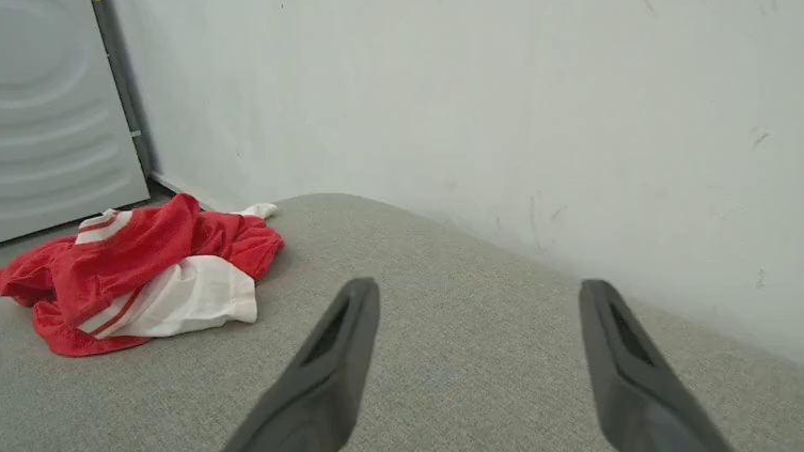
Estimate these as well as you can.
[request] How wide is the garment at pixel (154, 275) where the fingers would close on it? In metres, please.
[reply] ~0.097m
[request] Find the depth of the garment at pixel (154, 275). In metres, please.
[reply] ~0.386m
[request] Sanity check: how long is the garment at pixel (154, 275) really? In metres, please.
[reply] ~0.217m
